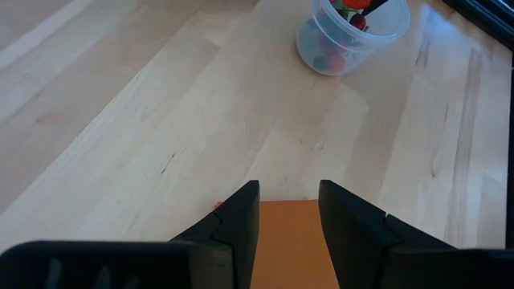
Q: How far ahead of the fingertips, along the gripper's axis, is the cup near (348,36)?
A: approximately 0.176 metres
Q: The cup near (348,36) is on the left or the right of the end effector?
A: right
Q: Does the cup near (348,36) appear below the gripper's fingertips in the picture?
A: no
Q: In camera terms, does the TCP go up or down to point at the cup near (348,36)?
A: up
